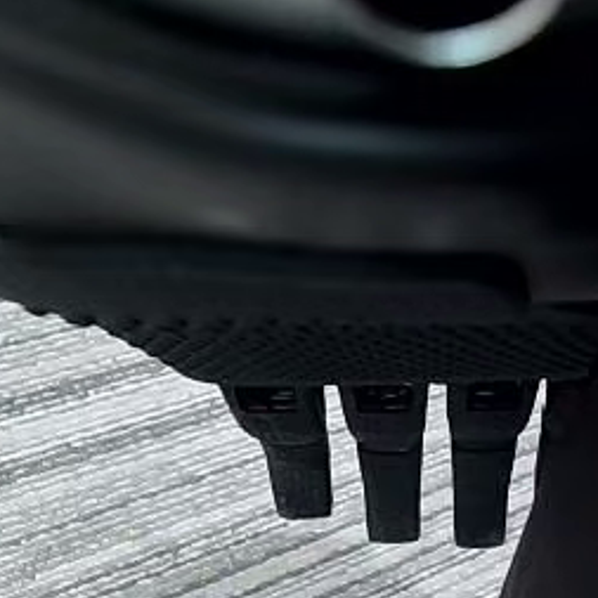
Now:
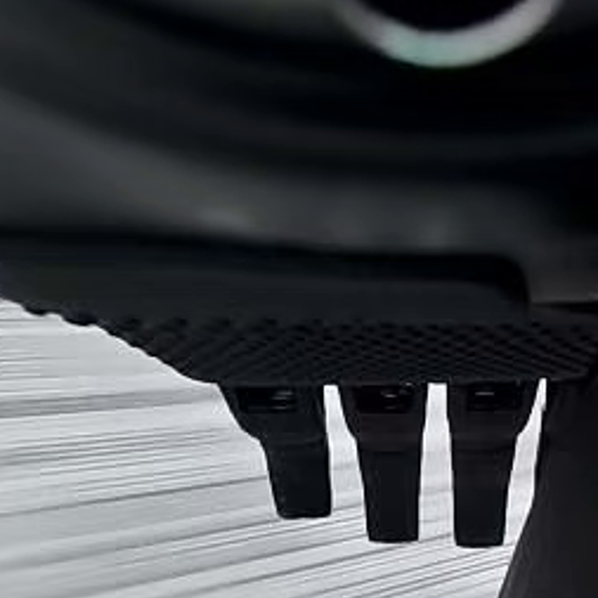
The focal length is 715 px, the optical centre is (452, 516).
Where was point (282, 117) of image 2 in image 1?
on the gripper
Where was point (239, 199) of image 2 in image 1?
on the gripper
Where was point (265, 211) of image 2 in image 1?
on the gripper
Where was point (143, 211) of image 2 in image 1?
on the gripper
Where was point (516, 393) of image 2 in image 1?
on the gripper
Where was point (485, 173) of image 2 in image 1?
on the gripper
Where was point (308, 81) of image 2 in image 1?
on the gripper
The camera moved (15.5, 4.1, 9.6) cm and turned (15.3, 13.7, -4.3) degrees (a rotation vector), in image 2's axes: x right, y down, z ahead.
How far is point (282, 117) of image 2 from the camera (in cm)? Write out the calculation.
Same point in image 1: it moves with the camera, so can't triangulate
Depth by eye ≈ 4.8 cm
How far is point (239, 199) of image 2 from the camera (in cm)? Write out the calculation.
Same point in image 1: it moves with the camera, so can't triangulate
Depth by eye ≈ 5.4 cm
